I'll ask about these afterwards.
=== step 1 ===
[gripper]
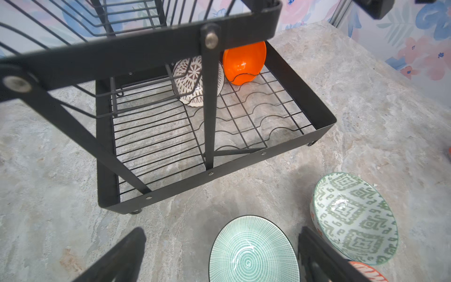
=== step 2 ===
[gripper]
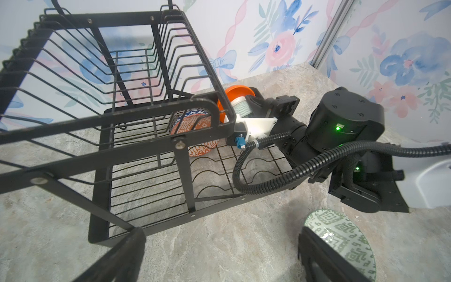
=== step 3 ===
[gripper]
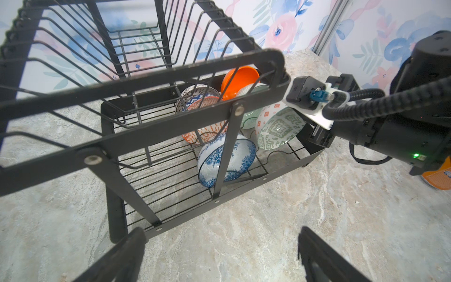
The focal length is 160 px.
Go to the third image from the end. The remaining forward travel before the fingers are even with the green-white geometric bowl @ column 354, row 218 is 5 inches.
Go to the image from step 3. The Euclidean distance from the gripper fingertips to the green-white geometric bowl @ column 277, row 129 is 13 inches.
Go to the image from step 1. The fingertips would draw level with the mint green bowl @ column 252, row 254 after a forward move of 3 inches.
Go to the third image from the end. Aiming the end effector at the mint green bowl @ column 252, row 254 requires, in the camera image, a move down.
